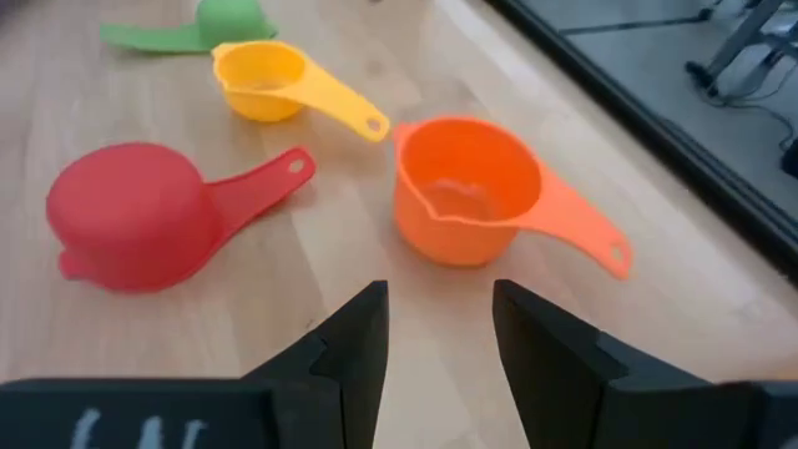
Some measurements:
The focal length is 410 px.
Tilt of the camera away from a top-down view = 38 deg
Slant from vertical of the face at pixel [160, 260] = 10 deg
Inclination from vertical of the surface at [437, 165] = 9 deg
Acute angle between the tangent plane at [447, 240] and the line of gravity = 5 deg
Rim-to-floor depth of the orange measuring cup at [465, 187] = 5 cm
